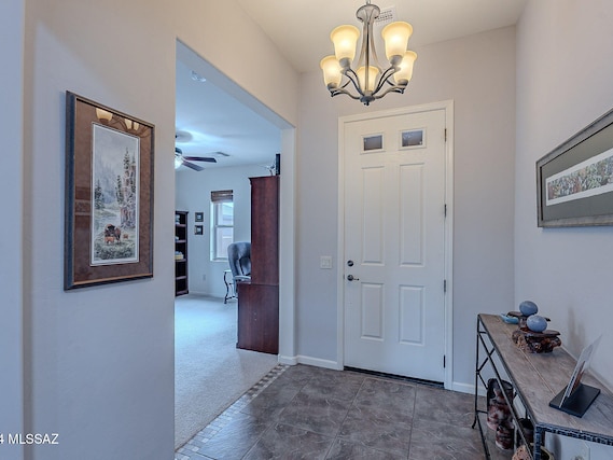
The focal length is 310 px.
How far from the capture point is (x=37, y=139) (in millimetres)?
1073

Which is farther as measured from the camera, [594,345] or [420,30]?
[420,30]

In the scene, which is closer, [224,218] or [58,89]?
[58,89]

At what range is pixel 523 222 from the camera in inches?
85.3

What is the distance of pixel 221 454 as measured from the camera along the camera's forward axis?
1825 millimetres

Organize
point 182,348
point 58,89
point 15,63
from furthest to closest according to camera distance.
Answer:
point 182,348
point 58,89
point 15,63

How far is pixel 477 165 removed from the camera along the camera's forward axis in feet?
8.12

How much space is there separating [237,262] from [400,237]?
3.22 metres

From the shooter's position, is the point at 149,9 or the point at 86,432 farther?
the point at 149,9

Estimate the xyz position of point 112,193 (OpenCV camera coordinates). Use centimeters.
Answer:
(-83, -16, 131)

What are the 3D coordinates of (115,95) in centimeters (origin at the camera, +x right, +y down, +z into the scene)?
(-83, -59, 134)

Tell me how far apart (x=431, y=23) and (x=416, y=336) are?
2.57 m

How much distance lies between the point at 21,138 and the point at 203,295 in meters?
5.98

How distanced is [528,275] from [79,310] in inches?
99.3

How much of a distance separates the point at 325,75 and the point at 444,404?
2.51 meters

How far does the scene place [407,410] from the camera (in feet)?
7.37

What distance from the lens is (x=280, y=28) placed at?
2451 mm

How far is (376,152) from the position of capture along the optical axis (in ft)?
9.20

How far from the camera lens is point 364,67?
184cm

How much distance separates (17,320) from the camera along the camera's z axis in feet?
3.16

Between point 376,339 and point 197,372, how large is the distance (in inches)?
67.7

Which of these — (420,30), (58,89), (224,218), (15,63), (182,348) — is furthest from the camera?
(224,218)

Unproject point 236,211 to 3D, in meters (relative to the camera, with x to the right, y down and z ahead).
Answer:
(-1.43, -0.37, 6.26)
